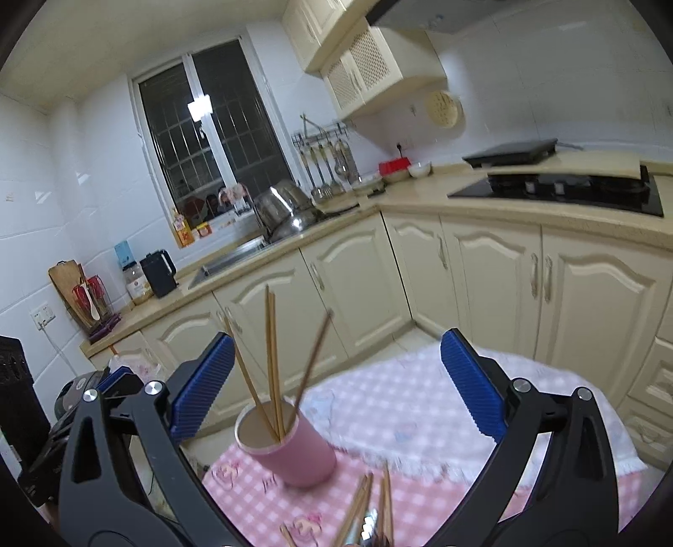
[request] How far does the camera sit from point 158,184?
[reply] ~52.0 inches
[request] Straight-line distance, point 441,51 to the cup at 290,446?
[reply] ~61.7 inches
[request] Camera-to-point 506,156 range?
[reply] ~24.6 inches
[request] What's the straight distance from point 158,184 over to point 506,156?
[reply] ~71.4 inches
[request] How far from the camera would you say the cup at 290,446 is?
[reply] ~7.9 inches
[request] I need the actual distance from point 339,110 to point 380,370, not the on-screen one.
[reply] ~66.0 inches
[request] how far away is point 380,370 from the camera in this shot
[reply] ~15.2 inches
